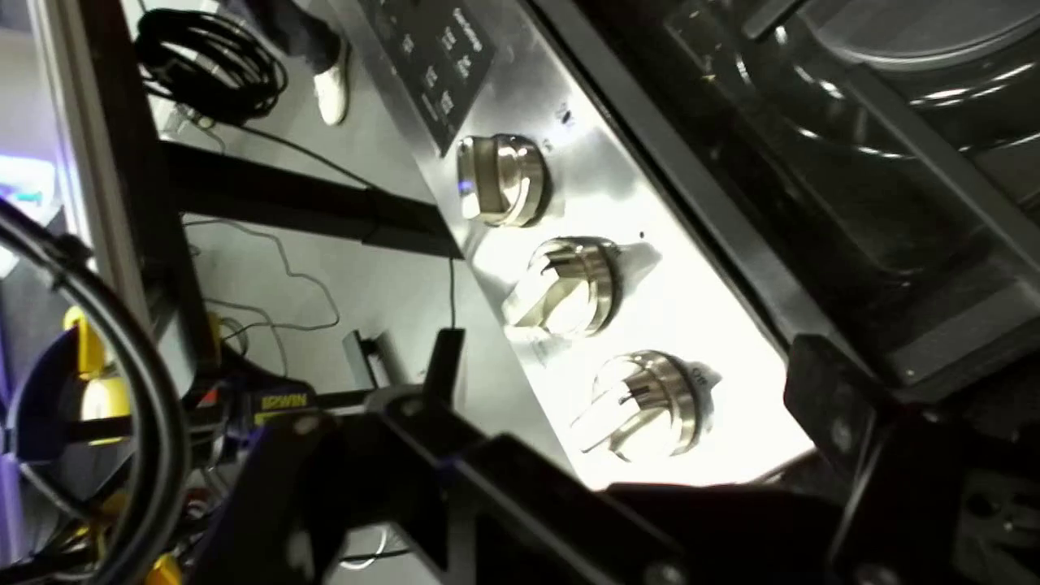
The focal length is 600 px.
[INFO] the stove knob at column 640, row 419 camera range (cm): 25.1
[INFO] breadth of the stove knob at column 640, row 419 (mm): 48
